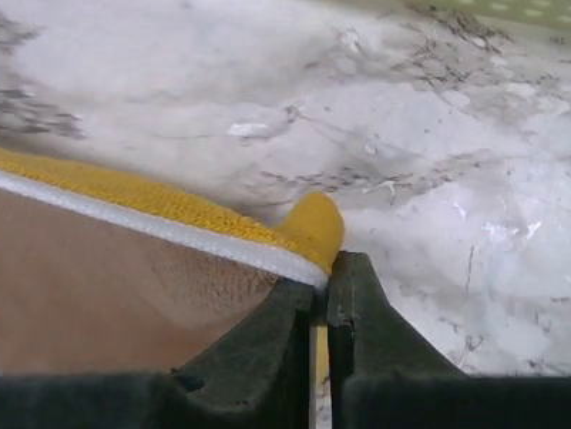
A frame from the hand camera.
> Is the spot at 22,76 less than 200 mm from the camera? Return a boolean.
false
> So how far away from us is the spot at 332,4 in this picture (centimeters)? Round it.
About 29 cm.
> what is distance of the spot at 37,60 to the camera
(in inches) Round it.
Roughly 12 in from the viewpoint.
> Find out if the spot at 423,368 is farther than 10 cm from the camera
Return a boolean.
false
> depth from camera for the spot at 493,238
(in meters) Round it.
The spot at 493,238 sits about 0.28 m away.
